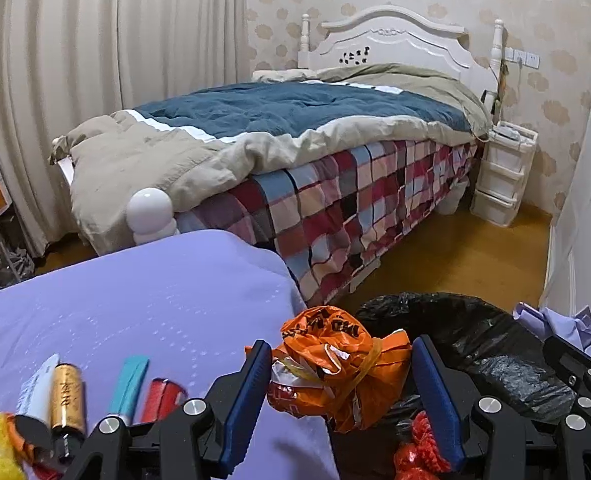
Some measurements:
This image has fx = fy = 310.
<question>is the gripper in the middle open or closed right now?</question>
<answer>closed on something</answer>
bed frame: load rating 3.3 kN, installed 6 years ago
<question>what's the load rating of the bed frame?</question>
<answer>3.3 kN</answer>
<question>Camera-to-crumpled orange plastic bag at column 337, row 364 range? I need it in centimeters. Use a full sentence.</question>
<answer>The z-distance from the camera to the crumpled orange plastic bag at column 337, row 364 is 9.9 cm.</answer>
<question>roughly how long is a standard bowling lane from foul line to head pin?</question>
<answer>It's about 18.3 m, or 60 feet.</answer>
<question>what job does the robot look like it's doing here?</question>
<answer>throwing away trash</answer>
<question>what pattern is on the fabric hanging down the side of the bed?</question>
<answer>plaid</answer>
